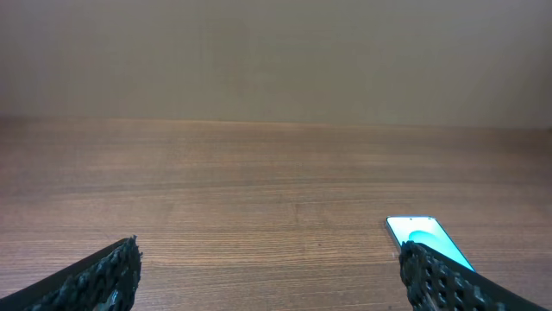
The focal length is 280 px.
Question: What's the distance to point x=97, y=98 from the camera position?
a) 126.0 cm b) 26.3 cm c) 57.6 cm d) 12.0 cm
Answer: c) 57.6 cm

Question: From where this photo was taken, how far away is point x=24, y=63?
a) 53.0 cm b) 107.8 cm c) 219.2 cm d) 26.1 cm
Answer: a) 53.0 cm

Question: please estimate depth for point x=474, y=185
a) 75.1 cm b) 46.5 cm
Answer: b) 46.5 cm

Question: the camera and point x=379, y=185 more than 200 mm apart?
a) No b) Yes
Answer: b) Yes

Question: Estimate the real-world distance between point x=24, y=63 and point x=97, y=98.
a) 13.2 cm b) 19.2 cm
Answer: a) 13.2 cm

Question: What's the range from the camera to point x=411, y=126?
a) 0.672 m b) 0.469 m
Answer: a) 0.672 m

